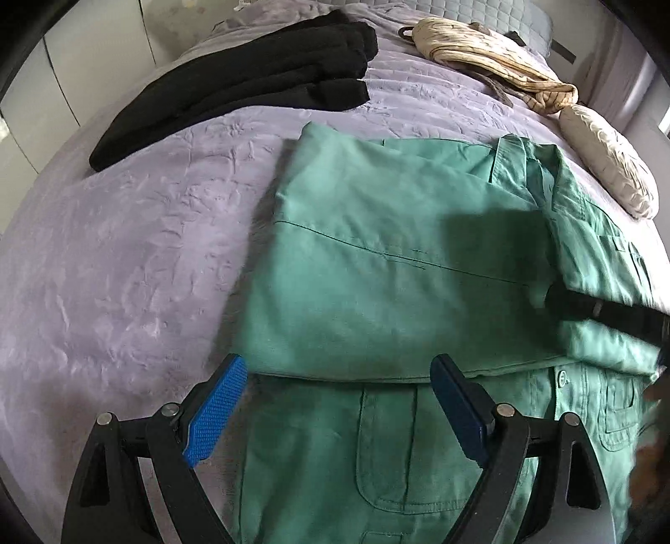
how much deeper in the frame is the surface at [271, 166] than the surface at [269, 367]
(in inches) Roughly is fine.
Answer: roughly 3 in
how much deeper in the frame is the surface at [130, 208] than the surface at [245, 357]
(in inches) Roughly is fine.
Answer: roughly 2 in
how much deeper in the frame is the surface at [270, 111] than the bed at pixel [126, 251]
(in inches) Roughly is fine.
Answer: roughly 3 in
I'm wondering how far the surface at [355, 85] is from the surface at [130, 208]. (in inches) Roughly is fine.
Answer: roughly 12 in
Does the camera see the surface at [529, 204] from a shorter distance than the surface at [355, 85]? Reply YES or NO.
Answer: YES
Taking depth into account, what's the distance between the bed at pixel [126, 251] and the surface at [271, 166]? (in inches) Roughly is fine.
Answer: roughly 6 in
